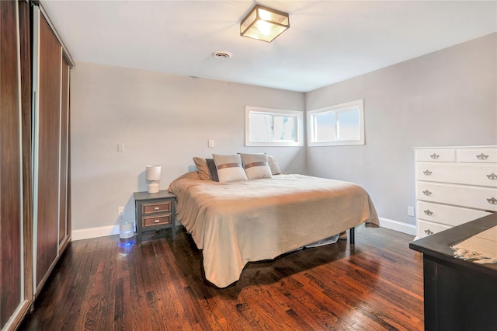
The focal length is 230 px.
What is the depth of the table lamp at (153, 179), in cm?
311.9
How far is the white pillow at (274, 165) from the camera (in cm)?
385.7
